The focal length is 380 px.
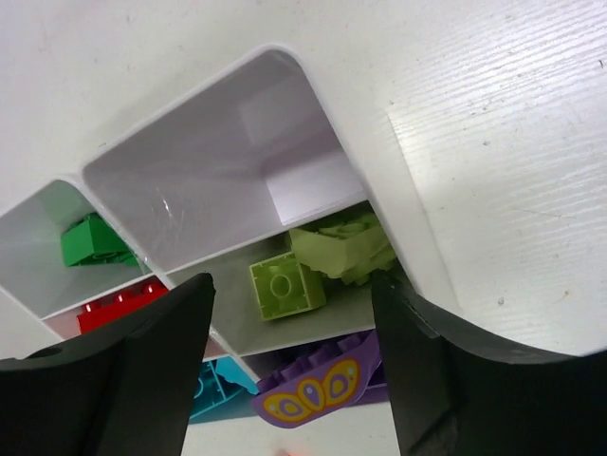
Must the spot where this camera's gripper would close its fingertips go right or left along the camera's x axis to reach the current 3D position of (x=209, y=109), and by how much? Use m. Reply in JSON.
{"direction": "left", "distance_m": 0.025}

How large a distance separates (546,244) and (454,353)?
166 millimetres

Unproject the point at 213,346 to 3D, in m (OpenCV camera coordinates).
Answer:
(-0.046, 0.058, 0.189)

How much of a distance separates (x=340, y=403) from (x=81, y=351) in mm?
109

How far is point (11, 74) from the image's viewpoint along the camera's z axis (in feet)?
1.087

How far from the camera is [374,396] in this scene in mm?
179

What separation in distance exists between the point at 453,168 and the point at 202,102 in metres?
0.150

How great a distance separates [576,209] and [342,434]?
0.212 meters

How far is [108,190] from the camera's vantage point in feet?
0.462

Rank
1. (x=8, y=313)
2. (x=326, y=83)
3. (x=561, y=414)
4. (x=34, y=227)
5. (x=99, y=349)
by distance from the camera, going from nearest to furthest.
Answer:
(x=561, y=414)
(x=99, y=349)
(x=34, y=227)
(x=326, y=83)
(x=8, y=313)

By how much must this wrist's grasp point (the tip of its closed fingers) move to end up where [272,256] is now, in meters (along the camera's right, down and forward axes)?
(-0.014, -0.004, 0.066)

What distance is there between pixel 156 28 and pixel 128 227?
0.627 ft

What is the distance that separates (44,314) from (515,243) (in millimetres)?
258

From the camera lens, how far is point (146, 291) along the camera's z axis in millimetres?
205

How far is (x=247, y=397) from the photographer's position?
0.735 ft

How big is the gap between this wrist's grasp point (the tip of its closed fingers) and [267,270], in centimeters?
5.3

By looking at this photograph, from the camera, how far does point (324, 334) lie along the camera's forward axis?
0.529 feet

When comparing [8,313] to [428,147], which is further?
[8,313]

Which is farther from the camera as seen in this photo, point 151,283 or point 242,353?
point 151,283

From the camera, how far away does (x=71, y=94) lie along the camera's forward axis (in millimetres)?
309

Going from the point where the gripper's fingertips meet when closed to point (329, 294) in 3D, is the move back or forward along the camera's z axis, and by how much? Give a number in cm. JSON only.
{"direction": "forward", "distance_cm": 6.1}

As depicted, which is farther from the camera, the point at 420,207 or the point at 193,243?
the point at 420,207

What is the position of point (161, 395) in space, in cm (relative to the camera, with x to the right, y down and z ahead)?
(-3.7, 4.3, 9.7)

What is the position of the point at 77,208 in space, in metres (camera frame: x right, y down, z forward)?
(-0.115, -0.011, 0.187)

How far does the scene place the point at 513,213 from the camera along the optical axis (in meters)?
0.203

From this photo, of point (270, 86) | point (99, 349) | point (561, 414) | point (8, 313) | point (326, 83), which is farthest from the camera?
point (8, 313)

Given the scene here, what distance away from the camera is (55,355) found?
0.234 ft
